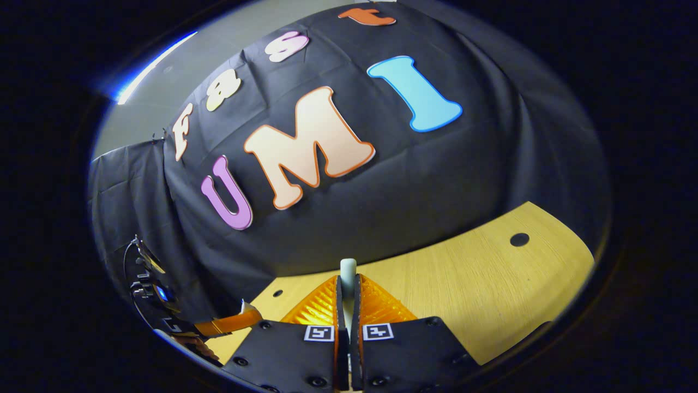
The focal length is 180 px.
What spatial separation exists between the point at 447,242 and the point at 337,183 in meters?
0.379

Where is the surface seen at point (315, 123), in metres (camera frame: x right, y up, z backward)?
(-0.100, 0.264, -0.466)

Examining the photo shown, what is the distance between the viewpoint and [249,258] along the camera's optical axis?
677 mm

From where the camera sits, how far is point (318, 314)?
80mm

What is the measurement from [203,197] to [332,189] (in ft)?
2.165

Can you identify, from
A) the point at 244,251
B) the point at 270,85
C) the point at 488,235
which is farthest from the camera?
the point at 244,251

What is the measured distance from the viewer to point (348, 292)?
0.122 m

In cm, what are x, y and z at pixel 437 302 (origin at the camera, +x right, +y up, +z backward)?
(17.8, -23.0, -26.8)

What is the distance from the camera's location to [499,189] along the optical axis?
0.381 metres

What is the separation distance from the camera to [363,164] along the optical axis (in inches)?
18.52

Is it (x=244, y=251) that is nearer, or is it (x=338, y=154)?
(x=338, y=154)

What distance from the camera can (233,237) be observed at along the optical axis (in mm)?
653

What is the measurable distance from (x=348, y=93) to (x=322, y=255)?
0.609m

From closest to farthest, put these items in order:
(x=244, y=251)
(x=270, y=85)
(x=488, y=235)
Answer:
(x=488, y=235), (x=270, y=85), (x=244, y=251)

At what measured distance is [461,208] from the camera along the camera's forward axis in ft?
1.420

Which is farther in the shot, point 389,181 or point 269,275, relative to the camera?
point 269,275

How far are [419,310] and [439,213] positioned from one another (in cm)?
30.3

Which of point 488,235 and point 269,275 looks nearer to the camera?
point 488,235

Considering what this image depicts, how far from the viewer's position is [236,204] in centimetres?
59.6

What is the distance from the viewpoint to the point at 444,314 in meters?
0.229

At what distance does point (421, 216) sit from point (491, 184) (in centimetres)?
24.7

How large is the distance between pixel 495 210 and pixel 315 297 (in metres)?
0.564

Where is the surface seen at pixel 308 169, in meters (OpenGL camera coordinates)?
(-0.121, 0.110, -0.509)
